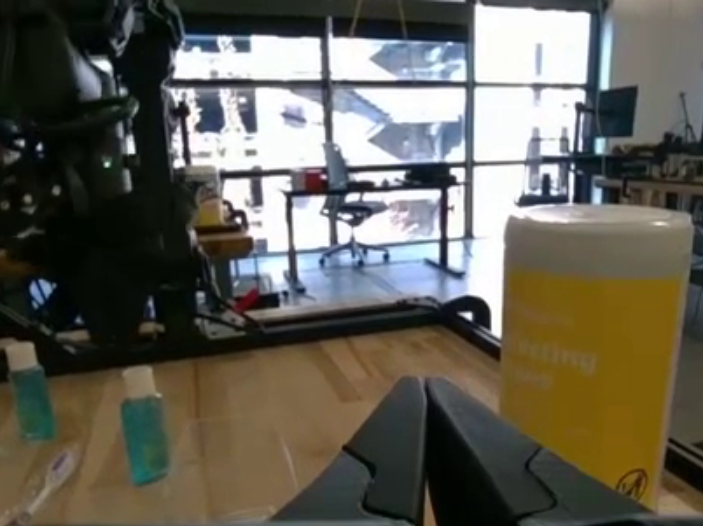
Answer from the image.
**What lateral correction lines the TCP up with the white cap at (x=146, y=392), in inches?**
Left by 7.6 inches

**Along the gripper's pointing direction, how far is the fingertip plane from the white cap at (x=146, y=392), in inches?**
11.9 inches

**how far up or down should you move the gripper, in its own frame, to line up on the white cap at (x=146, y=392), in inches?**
Down by 6.4 inches

